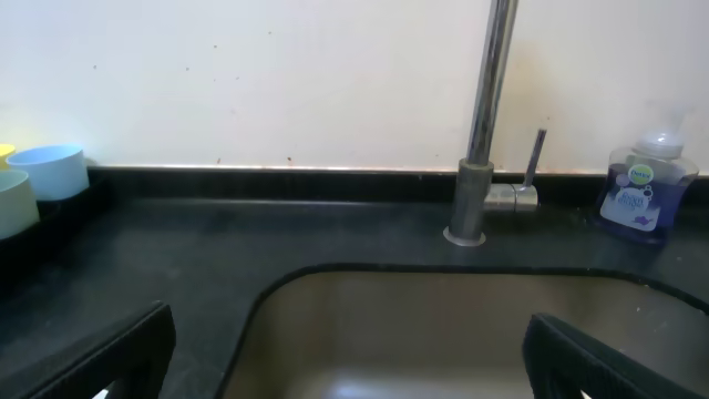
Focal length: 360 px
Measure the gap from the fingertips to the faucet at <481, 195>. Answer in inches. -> Approx. 13.5 in
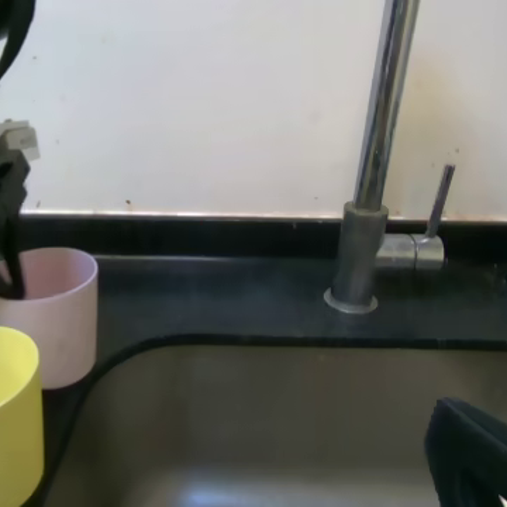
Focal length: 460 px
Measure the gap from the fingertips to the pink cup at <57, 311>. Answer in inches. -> Approx. 9.0 in
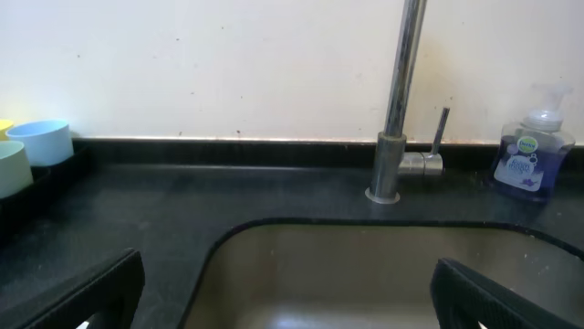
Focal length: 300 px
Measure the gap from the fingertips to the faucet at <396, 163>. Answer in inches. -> Approx. 13.5 in
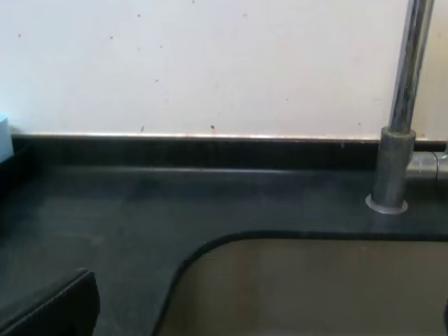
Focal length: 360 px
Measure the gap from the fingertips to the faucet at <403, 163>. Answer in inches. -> Approx. 13.5 in
